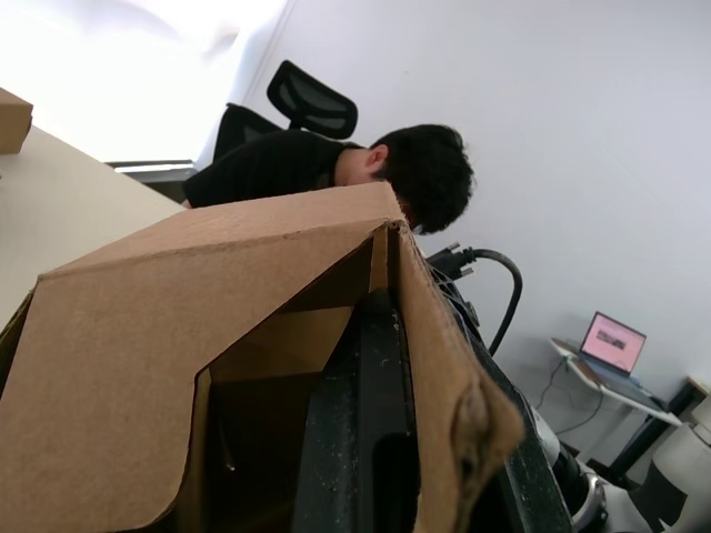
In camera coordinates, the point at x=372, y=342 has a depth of 70 mm.
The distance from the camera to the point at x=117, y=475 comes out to 73 mm.
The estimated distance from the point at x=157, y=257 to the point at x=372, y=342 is 50 mm.
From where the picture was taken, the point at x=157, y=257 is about 89 mm away.
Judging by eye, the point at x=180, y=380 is 76 mm from the camera.
